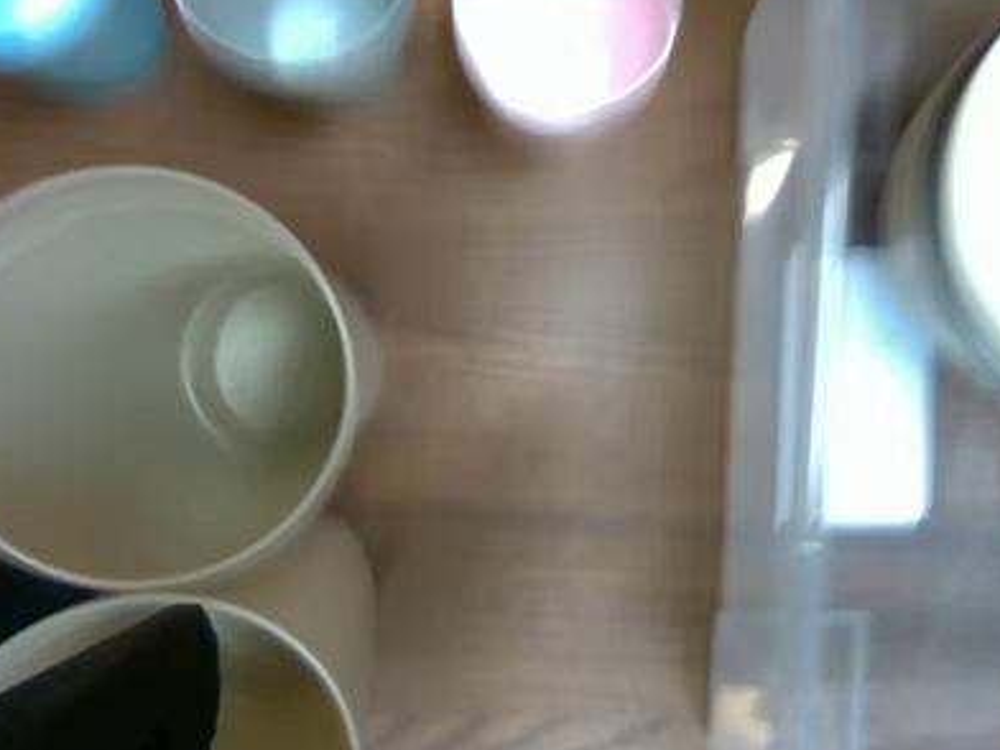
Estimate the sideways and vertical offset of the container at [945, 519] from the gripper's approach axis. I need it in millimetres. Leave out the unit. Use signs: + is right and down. (150, 168)
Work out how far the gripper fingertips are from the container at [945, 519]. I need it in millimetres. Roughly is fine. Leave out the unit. 333
